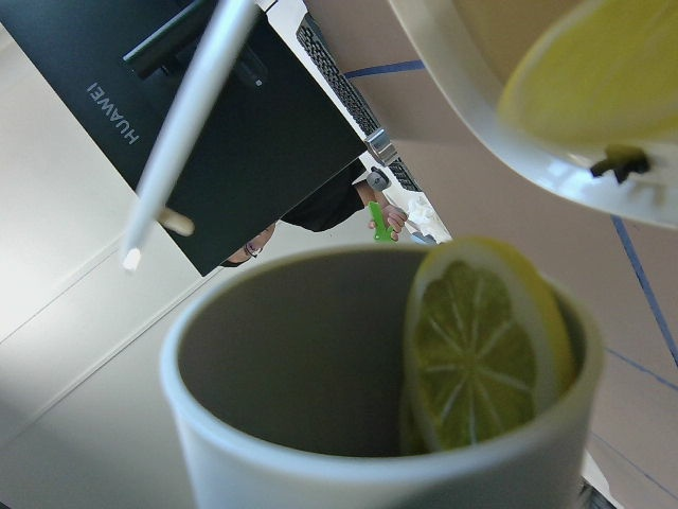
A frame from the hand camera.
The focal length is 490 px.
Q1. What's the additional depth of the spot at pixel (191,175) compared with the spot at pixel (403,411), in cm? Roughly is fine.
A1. 58

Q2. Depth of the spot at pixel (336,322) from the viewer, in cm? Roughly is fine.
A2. 16

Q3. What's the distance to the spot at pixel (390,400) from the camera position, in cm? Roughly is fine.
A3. 16

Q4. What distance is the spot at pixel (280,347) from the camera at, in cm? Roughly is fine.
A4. 15

